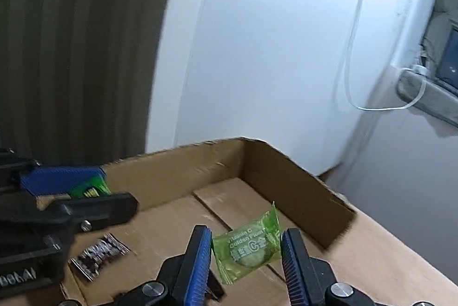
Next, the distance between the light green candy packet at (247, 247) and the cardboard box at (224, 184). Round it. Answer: roughly 0.22 m
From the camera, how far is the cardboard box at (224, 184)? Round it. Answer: The depth is 0.35 m.
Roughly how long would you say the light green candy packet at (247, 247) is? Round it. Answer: It's 0.03 m long.
